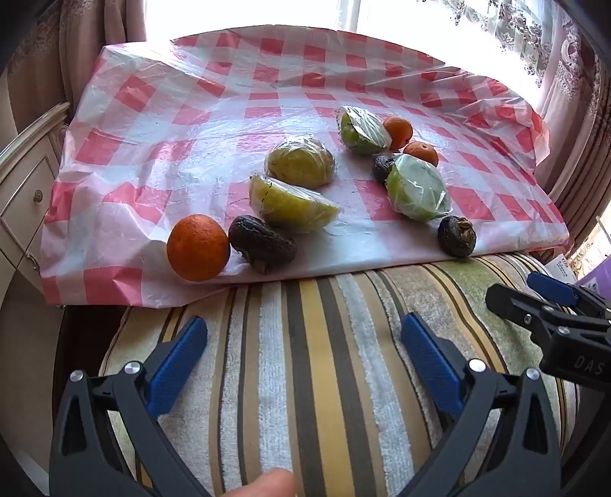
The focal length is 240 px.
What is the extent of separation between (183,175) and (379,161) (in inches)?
7.53

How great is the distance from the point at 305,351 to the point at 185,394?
2.43 inches

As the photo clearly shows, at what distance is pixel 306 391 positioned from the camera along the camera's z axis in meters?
0.087

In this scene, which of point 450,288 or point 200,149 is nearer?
point 450,288

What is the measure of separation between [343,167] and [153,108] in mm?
303

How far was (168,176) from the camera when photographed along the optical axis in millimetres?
202

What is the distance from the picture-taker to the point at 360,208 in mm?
189

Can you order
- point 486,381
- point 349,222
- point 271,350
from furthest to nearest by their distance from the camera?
point 349,222
point 271,350
point 486,381

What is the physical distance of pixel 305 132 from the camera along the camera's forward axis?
0.895 ft

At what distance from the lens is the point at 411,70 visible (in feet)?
1.574

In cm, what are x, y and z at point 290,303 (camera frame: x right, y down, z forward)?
(-0.8, 2.8, 12.6)

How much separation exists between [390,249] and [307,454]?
0.139 m

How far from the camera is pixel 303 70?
0.447 m

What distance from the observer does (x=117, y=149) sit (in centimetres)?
21.0

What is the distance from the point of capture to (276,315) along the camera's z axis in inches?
4.70

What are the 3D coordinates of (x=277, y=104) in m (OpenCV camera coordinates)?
(-0.046, -0.252, 0.347)

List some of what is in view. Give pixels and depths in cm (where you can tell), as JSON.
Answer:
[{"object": "striped cushion", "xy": [306, 363], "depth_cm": 9.7}, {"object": "dark wrinkled fruit", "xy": [262, 244], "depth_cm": 12.4}, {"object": "cream drawer cabinet", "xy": [23, 199]}, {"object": "red-and-white checked plastic cloth", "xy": [160, 115], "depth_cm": 26.4}]

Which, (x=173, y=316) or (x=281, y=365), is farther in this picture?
(x=173, y=316)
